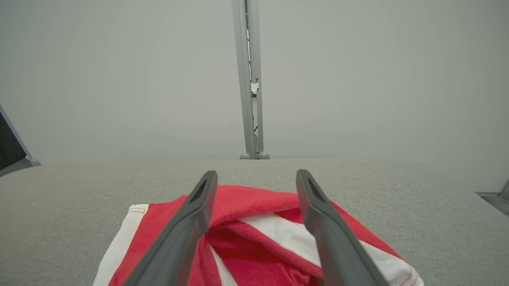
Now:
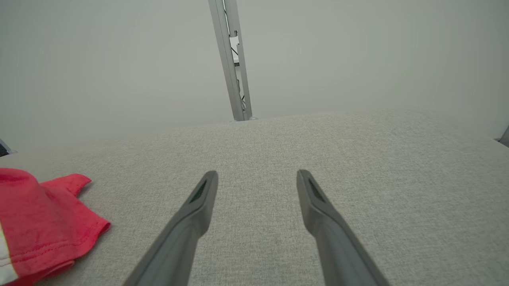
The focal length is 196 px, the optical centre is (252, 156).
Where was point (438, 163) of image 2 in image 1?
[431, 222]
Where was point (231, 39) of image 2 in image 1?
[252, 84]
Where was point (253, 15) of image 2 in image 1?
[273, 67]
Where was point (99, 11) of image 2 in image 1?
[140, 50]
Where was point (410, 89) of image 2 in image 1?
[412, 140]
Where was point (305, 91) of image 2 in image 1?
[314, 134]
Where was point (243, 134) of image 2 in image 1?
[258, 175]
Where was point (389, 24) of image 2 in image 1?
[393, 83]
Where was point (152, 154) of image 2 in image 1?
[177, 186]
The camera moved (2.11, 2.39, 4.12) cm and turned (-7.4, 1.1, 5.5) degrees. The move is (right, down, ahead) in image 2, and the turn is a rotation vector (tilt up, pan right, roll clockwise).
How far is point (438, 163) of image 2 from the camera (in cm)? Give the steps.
In image 1: (431, 222)
Lens distortion: too large to triangulate
Depth ~ 22.0 cm
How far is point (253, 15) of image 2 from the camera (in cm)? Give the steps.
In image 1: (273, 67)
Lens distortion: small
Corrected for the turn = (273, 67) rotated by (7.4, -1.1, -5.5) degrees = (260, 33)
Disparity in y = 33 - 15 = 18 px
Pixels from centre = 33 - 156 = -123 px
Depth = (focal length * move down - pixels from centre * move ahead) / disparity = (196 * 2.39 - (-123) * 4.12) / 18 = (468.44 - (-506.76)) / 18 = 975.2 / 18 = 54.2 cm
